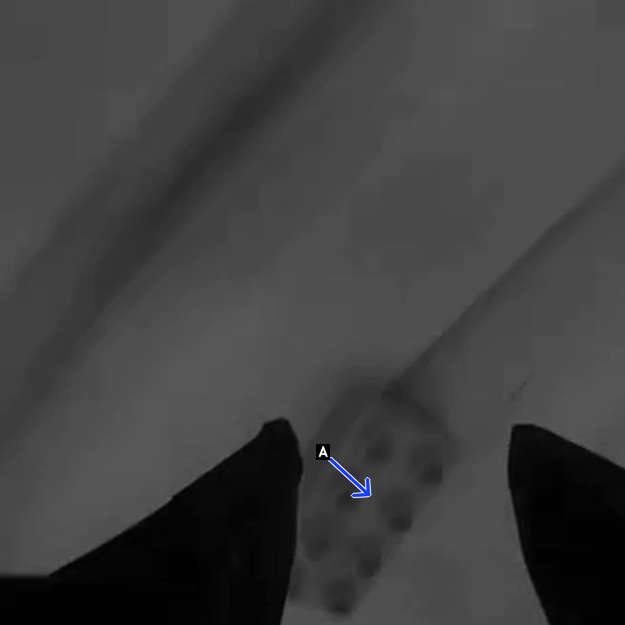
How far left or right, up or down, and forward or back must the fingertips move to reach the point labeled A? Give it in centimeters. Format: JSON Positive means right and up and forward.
{"right_cm": -0.7, "up_cm": -3.7, "forward_cm": 4.4}
